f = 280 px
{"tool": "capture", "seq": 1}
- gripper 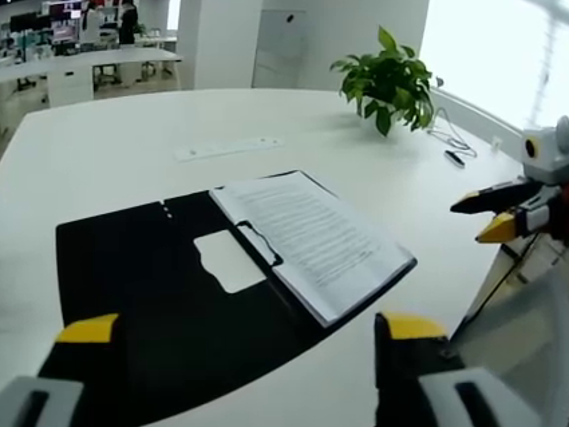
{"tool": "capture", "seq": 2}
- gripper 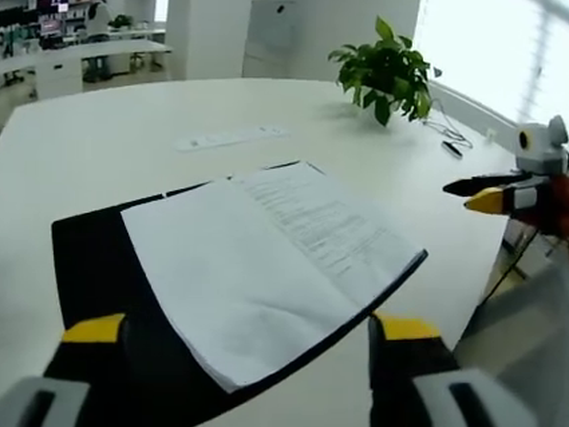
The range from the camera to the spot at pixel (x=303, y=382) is twenty-four centimetres.
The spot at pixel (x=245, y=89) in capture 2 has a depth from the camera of one hundred three centimetres.
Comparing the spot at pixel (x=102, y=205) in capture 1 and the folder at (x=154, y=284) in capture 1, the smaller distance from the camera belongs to the folder at (x=154, y=284) in capture 1.
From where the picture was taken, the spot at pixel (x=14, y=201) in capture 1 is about thirty-four centimetres away.
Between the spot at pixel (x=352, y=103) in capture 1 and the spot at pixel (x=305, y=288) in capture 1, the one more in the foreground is the spot at pixel (x=305, y=288) in capture 1.
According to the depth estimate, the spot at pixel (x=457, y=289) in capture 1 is forty centimetres from the camera.
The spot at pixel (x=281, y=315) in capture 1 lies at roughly thirty-two centimetres from the camera.
